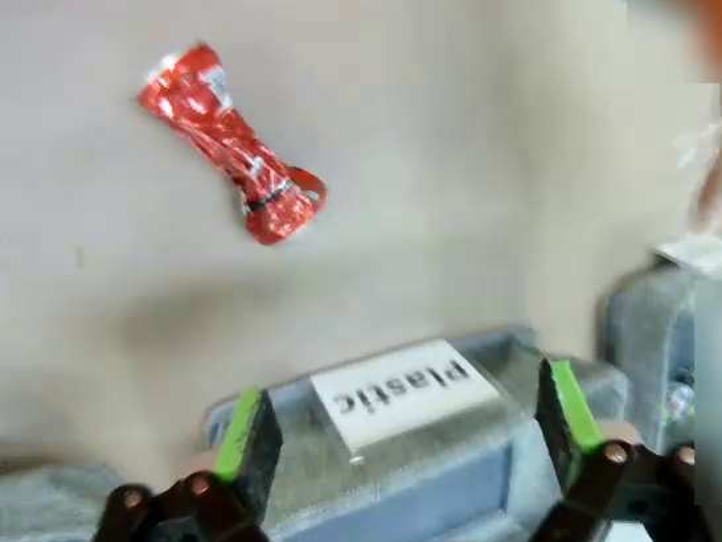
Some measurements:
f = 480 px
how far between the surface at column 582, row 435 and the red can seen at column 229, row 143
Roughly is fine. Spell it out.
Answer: twenty-one centimetres
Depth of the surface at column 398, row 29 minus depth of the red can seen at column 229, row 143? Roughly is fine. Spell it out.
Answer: seven centimetres
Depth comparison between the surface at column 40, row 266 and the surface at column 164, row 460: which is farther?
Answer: the surface at column 164, row 460
